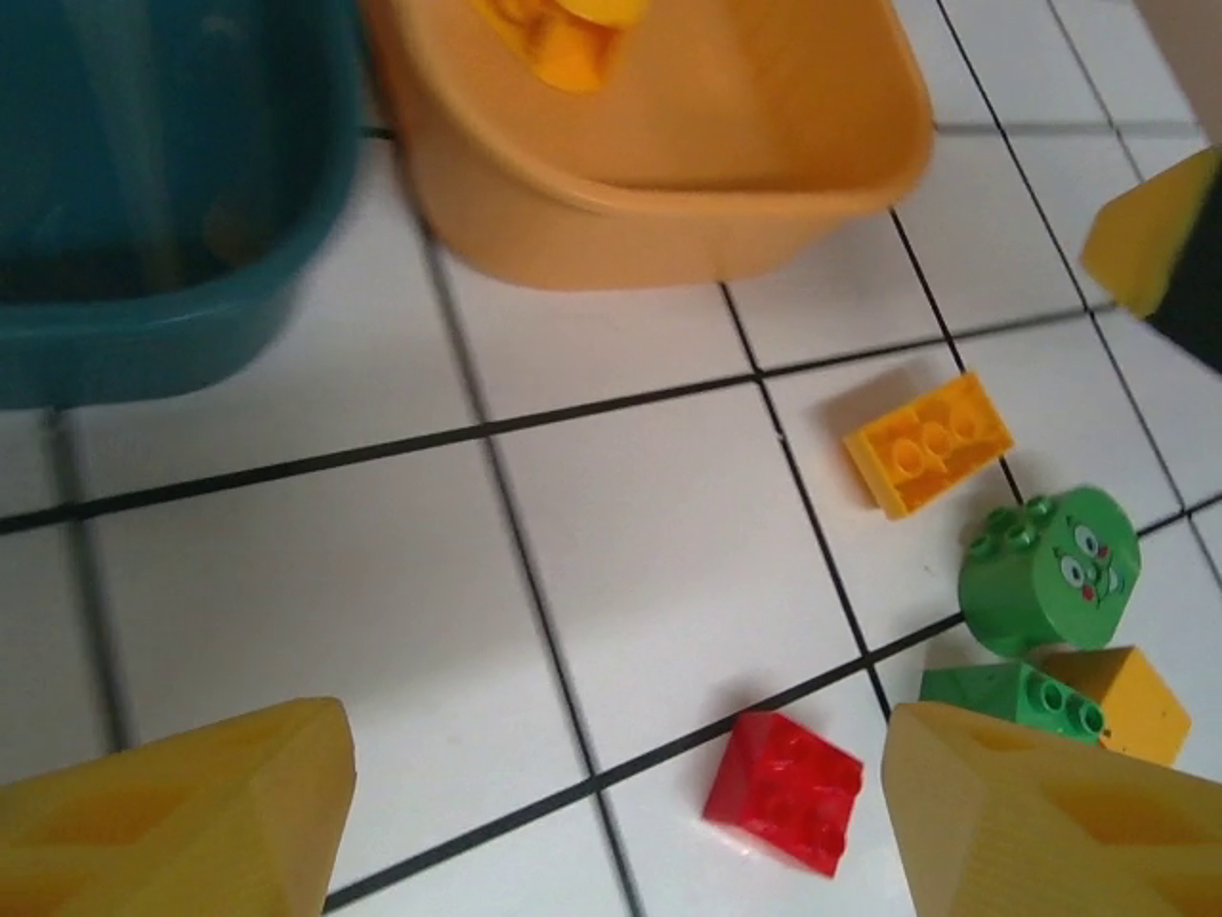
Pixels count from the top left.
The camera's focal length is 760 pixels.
Any idea how wide the red brick is? Roughly is fine.
around 4 cm
Based on this photo, what's the distance between the red brick seen at column 783, row 789 and the green round lego seen at column 1051, row 568? Roughly is fine.
around 12 cm
